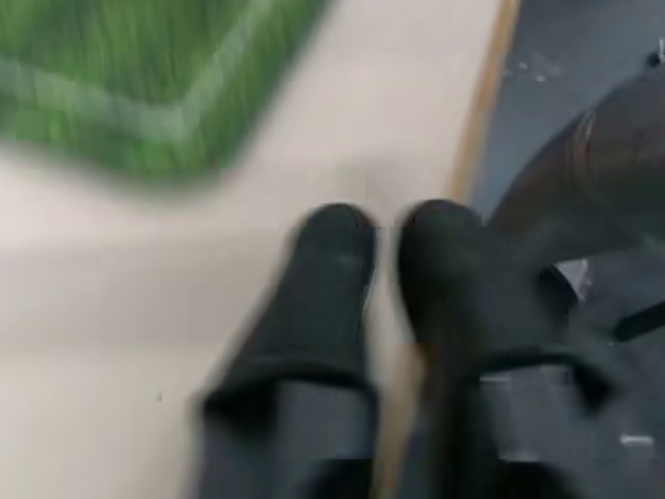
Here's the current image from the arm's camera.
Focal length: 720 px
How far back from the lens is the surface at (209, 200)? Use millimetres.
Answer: Approximately 124 mm.
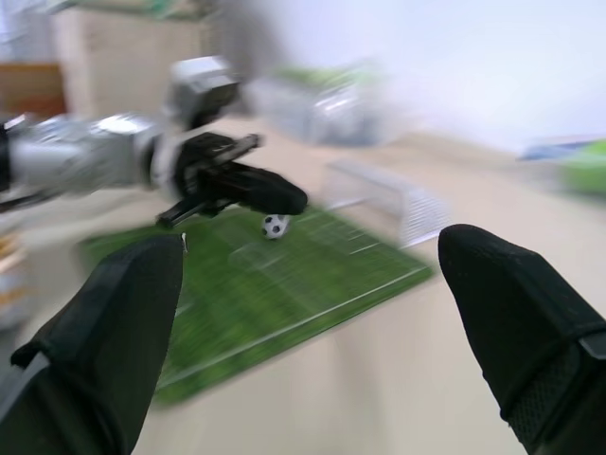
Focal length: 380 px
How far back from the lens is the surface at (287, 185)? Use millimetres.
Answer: Approximately 298 mm.
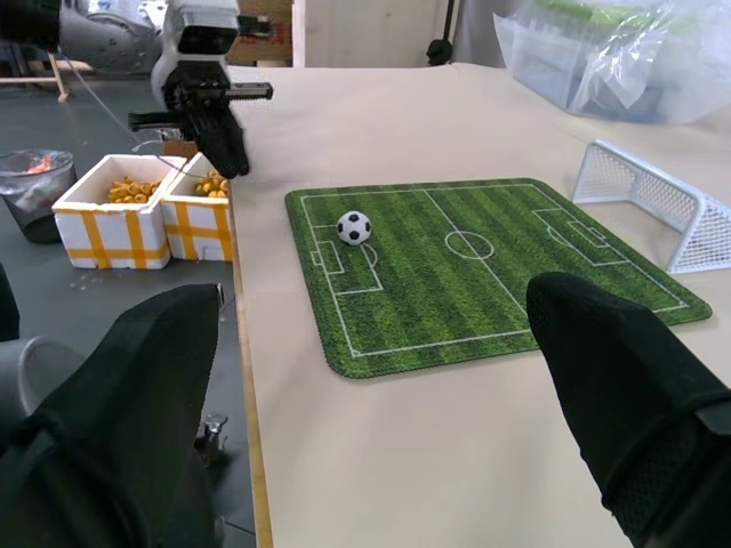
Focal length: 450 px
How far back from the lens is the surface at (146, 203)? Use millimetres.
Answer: Approximately 1348 mm.
